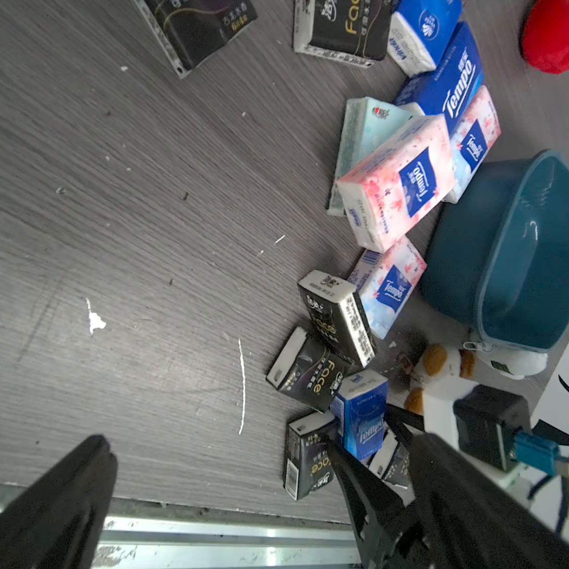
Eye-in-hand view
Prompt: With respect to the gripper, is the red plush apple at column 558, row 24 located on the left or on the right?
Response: Right

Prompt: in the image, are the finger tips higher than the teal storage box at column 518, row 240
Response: Nope

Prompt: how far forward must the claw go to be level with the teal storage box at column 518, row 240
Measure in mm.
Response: About 305 millimeters

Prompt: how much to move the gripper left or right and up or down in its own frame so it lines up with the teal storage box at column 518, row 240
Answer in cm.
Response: 32.4 centimeters right / 5.3 centimeters down

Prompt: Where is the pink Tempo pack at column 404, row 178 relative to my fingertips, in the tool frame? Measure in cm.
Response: 9.0 centimeters right / 5.0 centimeters up / 13.4 centimeters forward

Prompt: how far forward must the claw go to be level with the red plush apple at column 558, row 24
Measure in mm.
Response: About 289 millimeters

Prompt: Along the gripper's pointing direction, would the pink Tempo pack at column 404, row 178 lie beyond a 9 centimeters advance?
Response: Yep

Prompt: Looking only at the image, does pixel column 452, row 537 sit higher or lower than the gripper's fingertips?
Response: Lower

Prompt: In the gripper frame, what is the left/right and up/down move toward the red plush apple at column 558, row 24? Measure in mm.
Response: 275 millimeters right / 148 millimeters up

